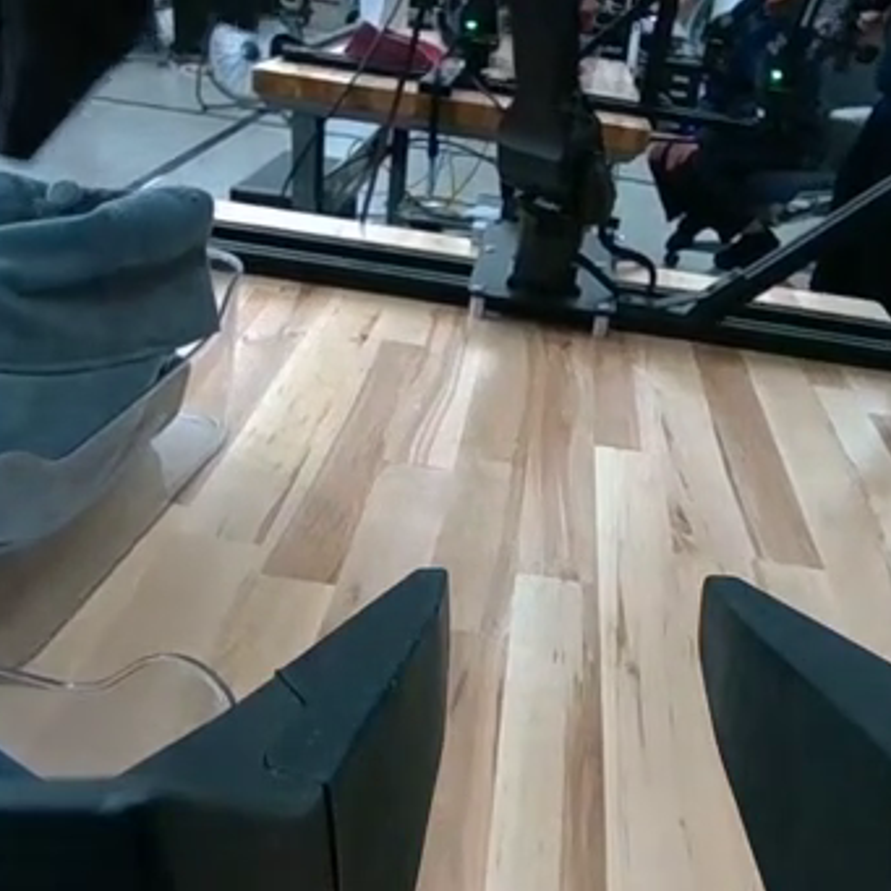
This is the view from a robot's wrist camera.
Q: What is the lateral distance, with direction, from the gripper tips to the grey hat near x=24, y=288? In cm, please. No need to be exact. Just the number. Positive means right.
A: -23
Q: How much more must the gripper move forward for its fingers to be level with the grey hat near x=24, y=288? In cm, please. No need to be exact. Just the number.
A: 28
